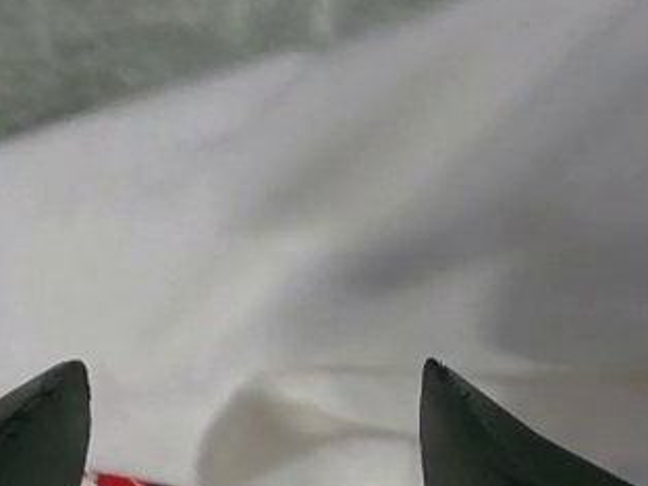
(1) Could you estimate how far the point at (x=167, y=136) is from the camera, in inches? Answer in a sentence.
Solution: The estimated depth of the point at (x=167, y=136) from the camera is 7.8 inches.
(2) What distance is the point at (x=509, y=391) from the camera at, in inches? Answer in a sentence.
Solution: Seen from the camera, the point at (x=509, y=391) lies at a depth of 7.1 inches.
(3) Out of the point at (x=63, y=451) and the point at (x=175, y=123), which one is the farther away? Answer in a sentence.
Solution: From the camera's viewpoint, the farther of the point at (x=63, y=451) and the point at (x=175, y=123) is the point at (x=175, y=123).
(4) In this picture, how far from the camera is the point at (x=565, y=462), in inches? Answer in a sentence.
Solution: From where the picture was taken, the point at (x=565, y=462) is about 3.8 inches away.
